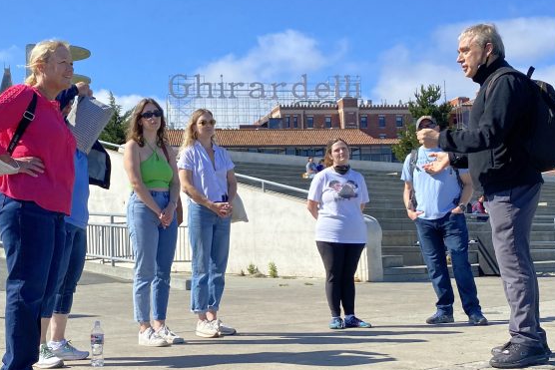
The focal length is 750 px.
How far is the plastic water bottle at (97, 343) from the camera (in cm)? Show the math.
Opposite edges: (97, 320), (96, 367)
Physical size ≈ 29.8 cm
Apparent size = √((97 - 96)² + (367 - 320)²) = 47 px
Distance = focal length × physical size / apparent size = 750 × 29.8 / 47 = 475.5 cm
